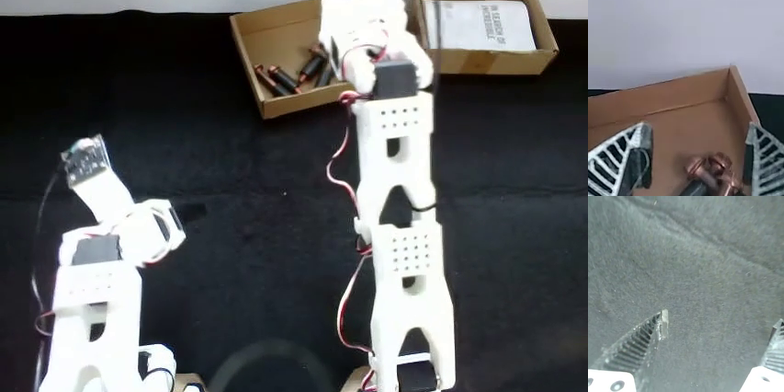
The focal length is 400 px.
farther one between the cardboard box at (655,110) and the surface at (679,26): The cardboard box at (655,110).
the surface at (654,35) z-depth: 31.7 centimeters.
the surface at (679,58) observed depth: 33.4 centimeters.
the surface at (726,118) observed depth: 34.7 centimeters.
